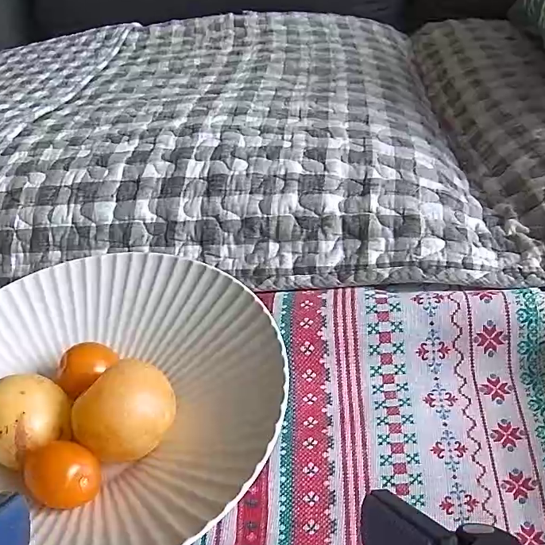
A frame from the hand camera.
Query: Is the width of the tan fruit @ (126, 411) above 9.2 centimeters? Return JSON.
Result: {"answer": false}
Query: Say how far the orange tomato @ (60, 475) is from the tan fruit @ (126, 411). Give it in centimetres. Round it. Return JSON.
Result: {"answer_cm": 4}
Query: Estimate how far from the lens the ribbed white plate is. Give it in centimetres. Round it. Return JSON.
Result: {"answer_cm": 32}
